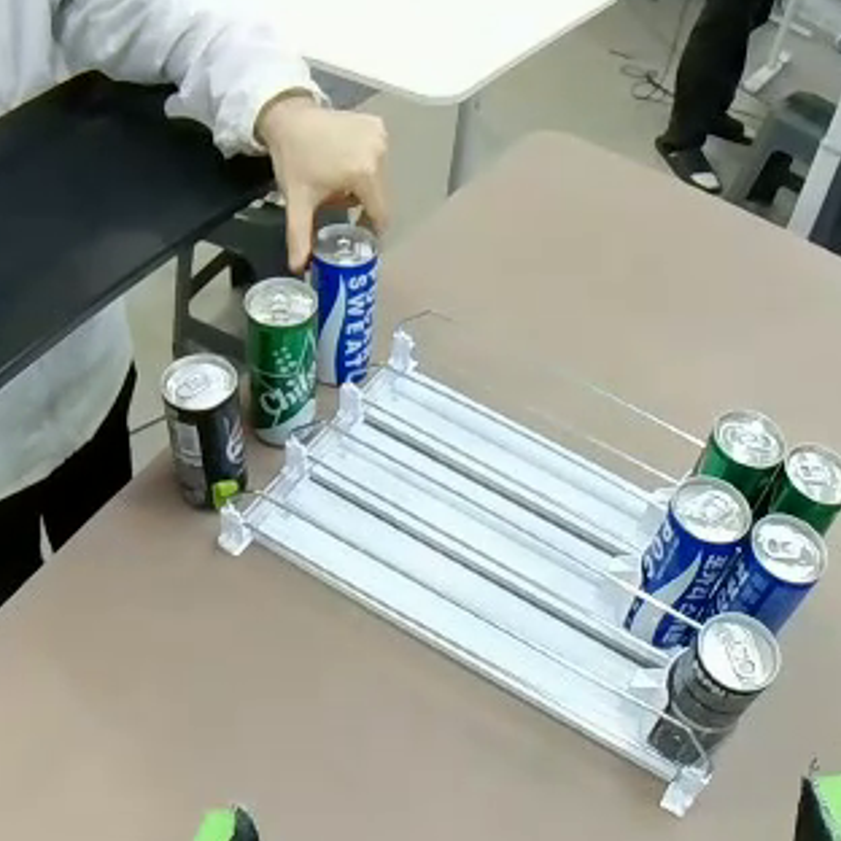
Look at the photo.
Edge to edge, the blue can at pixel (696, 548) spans 5.0cm.
